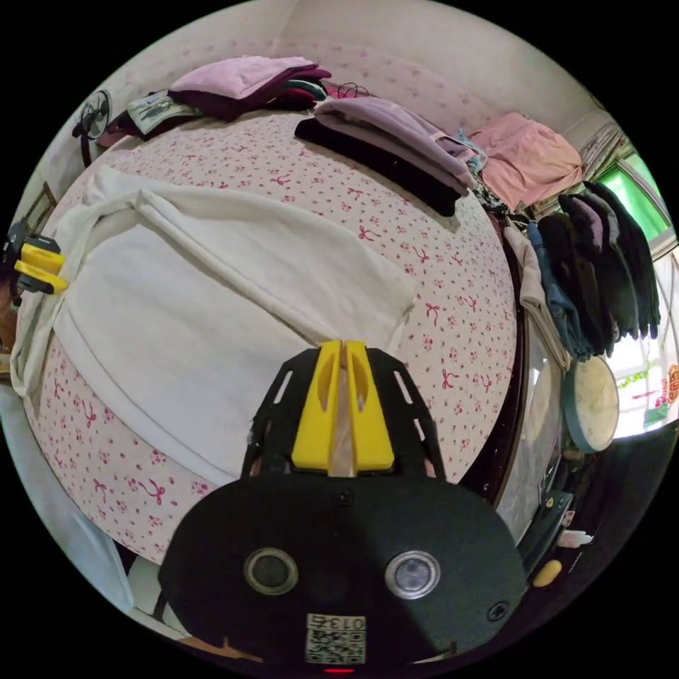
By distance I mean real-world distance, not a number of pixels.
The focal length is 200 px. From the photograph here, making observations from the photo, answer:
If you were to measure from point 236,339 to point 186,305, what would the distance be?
0.06 metres

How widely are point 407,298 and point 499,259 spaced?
13.89 inches

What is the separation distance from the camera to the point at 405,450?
0.06m

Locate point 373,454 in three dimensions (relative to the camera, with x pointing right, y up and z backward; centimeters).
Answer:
(1.1, -3.7, -6.0)

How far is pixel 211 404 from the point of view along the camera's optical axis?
0.432ft

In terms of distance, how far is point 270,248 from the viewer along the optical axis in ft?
0.57

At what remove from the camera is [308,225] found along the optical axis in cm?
17.9

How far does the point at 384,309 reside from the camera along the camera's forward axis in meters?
0.19

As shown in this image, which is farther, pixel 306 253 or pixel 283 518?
pixel 306 253

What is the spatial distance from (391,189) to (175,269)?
0.33 meters

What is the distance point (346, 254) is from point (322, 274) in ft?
0.11

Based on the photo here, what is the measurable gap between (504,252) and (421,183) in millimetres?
326

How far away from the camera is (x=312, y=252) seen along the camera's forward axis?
18.2 cm

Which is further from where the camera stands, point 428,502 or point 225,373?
point 225,373

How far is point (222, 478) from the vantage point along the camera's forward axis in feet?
0.39

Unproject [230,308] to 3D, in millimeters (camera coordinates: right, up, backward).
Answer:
(-93, 29, -150)

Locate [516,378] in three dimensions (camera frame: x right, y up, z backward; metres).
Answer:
(0.313, -0.061, -0.267)

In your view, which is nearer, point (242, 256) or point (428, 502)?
point (428, 502)

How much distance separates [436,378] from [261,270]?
21.4cm

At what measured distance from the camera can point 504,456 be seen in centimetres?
22.0

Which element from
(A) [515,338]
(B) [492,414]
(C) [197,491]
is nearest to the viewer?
(C) [197,491]

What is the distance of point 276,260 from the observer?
17.2cm

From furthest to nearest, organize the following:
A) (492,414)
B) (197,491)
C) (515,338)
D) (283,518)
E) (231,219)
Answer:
(515,338), (492,414), (231,219), (197,491), (283,518)
